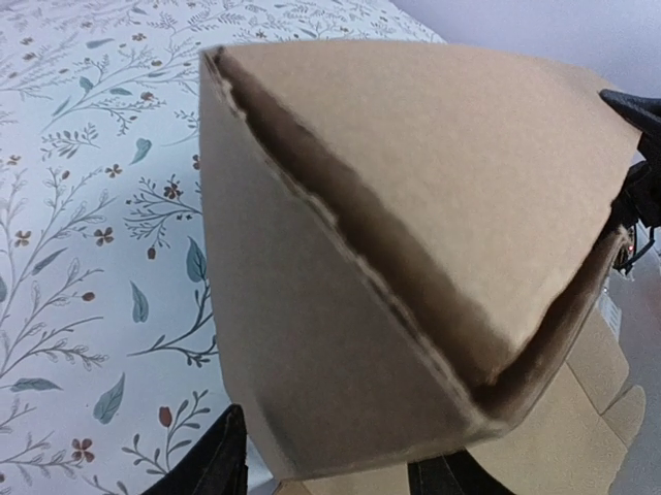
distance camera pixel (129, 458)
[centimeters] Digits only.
14.5

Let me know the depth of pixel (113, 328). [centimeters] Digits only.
17.5

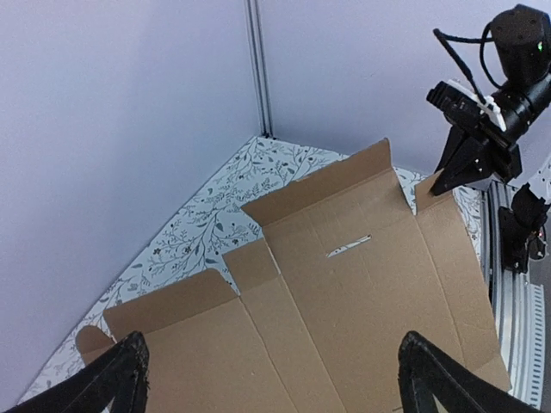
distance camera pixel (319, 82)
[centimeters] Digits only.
78.0

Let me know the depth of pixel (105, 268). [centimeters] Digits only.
54.3

